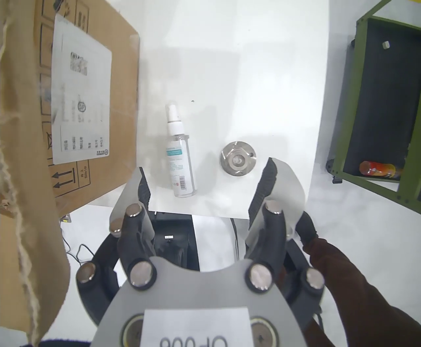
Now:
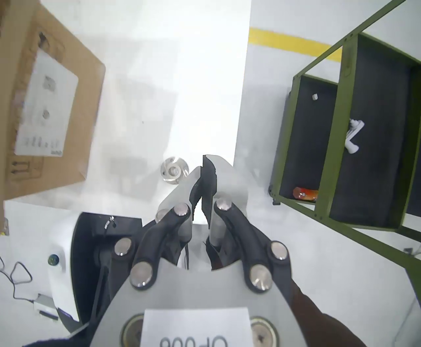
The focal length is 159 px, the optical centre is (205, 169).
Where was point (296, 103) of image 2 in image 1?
[363, 54]
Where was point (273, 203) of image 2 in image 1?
[333, 181]
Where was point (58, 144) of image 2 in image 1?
[103, 142]
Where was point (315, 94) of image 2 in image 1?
[386, 42]
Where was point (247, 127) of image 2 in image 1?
hidden
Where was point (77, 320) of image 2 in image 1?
hidden
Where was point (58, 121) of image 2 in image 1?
[97, 113]
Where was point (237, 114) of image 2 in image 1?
[322, 73]
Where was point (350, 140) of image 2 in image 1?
out of view
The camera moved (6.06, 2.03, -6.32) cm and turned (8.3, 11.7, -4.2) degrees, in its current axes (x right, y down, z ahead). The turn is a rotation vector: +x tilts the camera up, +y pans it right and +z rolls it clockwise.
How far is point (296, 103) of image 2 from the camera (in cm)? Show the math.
Match in image 1: (363, 54)
Lens distortion: too large to triangulate
Depth by eye: about 79.2 cm
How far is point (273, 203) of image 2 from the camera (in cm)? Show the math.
Match in image 1: (333, 181)
Lens distortion: too large to triangulate
Depth by eye: about 90.4 cm
